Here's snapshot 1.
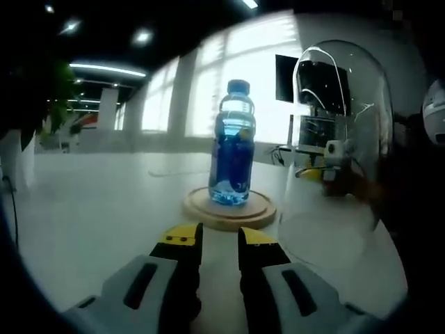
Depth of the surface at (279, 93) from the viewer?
928mm.
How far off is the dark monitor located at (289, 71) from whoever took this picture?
851mm.
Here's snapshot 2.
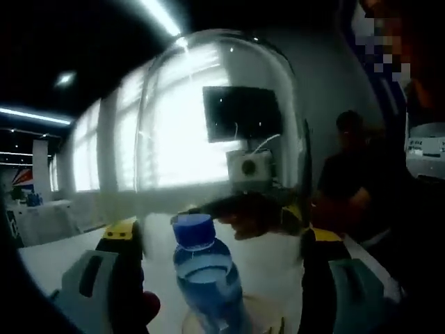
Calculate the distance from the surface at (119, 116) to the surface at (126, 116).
169mm.
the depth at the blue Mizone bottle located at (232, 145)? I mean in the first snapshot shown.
215mm.
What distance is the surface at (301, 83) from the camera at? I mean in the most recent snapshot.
1006mm.
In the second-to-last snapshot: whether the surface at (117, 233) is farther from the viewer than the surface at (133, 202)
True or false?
False.
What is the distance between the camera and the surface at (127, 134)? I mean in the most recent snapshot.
1508mm.
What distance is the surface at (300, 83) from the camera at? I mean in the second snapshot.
1009mm.
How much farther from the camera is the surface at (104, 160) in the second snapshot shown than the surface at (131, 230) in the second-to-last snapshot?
1465mm.
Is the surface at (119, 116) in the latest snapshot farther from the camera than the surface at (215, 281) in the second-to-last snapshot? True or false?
True.
